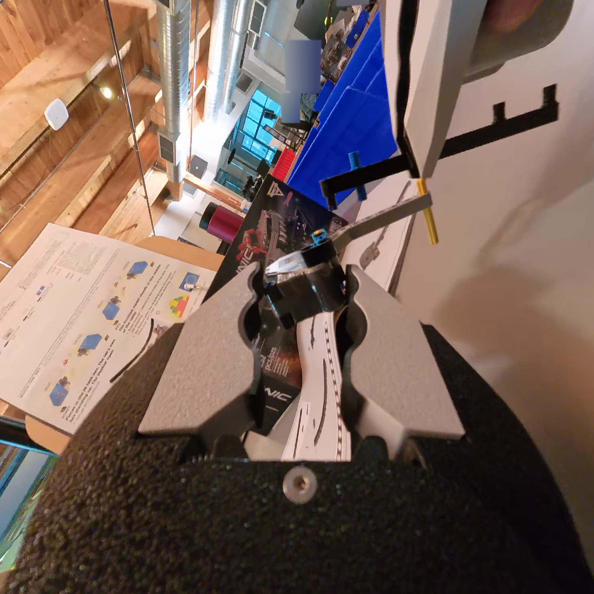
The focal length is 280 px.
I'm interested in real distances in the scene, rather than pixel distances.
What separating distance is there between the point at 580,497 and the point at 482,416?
6.6cm

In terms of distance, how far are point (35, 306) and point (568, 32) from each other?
707mm

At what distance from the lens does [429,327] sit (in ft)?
0.304

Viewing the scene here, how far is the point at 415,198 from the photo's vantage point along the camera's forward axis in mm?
152

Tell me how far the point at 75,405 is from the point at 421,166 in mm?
501

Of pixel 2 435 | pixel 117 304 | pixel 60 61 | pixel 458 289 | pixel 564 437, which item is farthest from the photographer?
pixel 60 61

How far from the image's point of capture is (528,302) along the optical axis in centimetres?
13.0

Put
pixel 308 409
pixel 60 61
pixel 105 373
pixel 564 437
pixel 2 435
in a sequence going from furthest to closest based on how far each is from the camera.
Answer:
pixel 60 61 > pixel 2 435 > pixel 105 373 > pixel 308 409 > pixel 564 437

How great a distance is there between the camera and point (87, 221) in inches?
194.53

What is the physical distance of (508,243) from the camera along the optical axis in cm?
15.4

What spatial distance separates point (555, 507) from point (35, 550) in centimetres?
9.0

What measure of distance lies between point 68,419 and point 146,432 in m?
0.451

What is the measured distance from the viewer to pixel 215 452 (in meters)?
0.059

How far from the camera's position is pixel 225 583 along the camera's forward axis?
0.131 ft

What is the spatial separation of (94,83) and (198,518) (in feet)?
17.234

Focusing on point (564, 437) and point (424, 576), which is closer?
point (424, 576)

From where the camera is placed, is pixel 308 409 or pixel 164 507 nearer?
pixel 164 507

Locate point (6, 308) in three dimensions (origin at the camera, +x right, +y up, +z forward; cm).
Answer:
(-49.1, -1.9, 48.0)

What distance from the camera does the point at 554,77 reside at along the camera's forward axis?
17.5 cm

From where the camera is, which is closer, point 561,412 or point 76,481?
point 76,481

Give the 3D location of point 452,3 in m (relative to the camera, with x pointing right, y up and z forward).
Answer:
(0.053, 0.100, 0.093)

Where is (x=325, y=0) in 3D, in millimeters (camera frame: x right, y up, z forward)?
(480, 4859, 4481)

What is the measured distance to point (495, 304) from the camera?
145 millimetres
